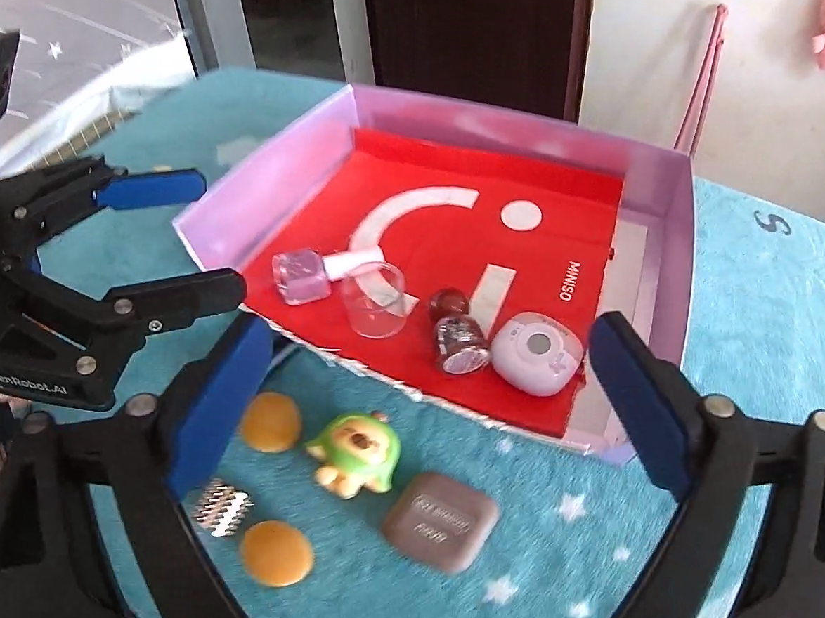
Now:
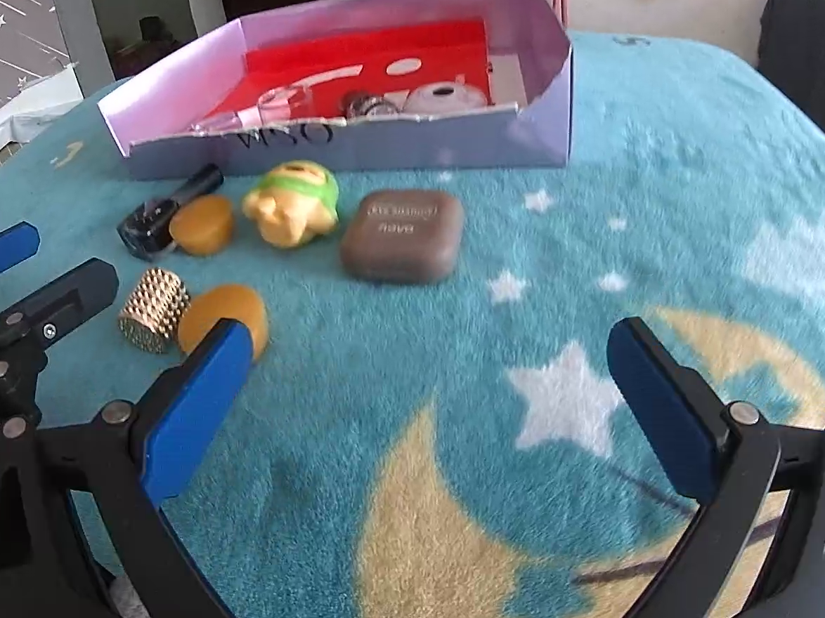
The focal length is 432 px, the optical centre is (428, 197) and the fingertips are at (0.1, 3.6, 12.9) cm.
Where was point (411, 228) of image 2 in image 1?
[443, 537]
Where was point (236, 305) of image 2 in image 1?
[285, 545]
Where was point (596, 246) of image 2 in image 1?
[589, 573]
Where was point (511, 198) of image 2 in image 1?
[551, 496]
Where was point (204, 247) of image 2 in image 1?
[269, 447]
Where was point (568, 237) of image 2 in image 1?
[574, 557]
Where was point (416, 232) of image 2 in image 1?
[445, 543]
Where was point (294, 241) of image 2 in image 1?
[346, 496]
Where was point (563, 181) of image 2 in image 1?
[606, 487]
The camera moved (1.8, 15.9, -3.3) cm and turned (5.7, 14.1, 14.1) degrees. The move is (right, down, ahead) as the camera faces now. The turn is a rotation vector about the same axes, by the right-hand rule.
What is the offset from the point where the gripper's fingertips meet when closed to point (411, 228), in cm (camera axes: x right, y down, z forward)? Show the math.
In image 1: (443, 537)
Lens distortion: too large to triangulate
Estimated depth ≈ 17.5 cm
Right of the camera = (x - centre x) * depth / focal length = (411 - 428) * 17.5 / 432 = -0.7 cm
Down from the camera = (y - centre y) * depth / focal length = (228 - 197) * 17.5 / 432 = 1.3 cm
Offset = (right, down, depth) - fingertips = (-0.7, 1.3, 17.5) - (0.1, 3.6, 12.9) = (-0.8, -2.3, 4.6) cm
Would the fingertips close on that exact spot? no
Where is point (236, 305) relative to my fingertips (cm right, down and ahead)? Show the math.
In image 1: (285, 545)
Lens distortion: too large to triangulate
Estimated depth ≈ 14.9 cm
Right of the camera ≈ -7.3 cm
Down from the camera ≈ 4.1 cm
Offset = (right, down, depth) - fingertips = (-7.3, 4.1, 14.9) - (0.1, 3.6, 12.9) = (-7.4, 0.5, 2.0) cm
Would the fingertips close on that exact spot? no
